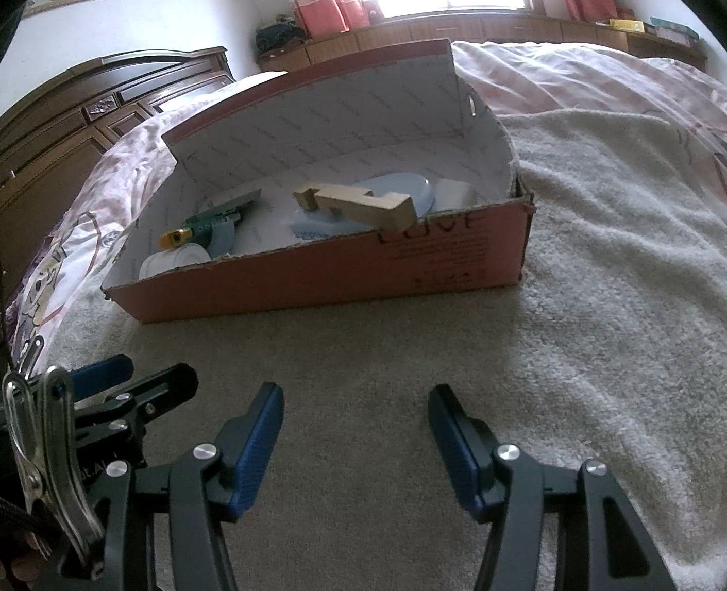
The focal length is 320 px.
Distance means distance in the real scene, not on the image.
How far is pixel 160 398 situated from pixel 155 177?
1.942ft

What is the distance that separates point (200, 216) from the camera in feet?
0.714

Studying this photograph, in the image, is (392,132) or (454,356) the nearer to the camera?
(454,356)

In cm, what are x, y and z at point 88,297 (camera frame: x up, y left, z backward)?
(0.3, 31.0, -25.6)

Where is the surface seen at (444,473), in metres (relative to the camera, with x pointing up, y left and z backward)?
(-0.069, -0.032, -0.106)

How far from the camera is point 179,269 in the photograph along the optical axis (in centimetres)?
14.8

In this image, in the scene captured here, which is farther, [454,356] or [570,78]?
[570,78]

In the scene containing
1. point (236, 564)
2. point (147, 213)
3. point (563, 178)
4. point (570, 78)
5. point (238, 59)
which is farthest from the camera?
point (238, 59)

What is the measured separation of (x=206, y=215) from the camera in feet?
0.722

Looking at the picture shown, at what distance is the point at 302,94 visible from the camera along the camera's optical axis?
219 millimetres

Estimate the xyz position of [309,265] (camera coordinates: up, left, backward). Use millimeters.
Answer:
(14, 24, -140)

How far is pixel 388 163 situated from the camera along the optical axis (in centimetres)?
23.7

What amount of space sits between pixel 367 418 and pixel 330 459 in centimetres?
2.4

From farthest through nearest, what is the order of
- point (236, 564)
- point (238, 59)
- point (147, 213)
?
point (238, 59) → point (147, 213) → point (236, 564)

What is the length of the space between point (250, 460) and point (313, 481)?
5.5 centimetres

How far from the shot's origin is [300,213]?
0.169 m

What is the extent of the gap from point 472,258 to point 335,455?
10.4 centimetres

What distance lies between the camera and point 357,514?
10.4 centimetres

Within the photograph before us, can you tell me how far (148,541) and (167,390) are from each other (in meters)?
0.088

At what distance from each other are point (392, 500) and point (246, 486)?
65 millimetres

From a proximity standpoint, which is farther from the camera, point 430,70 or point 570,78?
point 570,78

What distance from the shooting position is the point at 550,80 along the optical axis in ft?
0.889

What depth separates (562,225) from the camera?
0.524ft
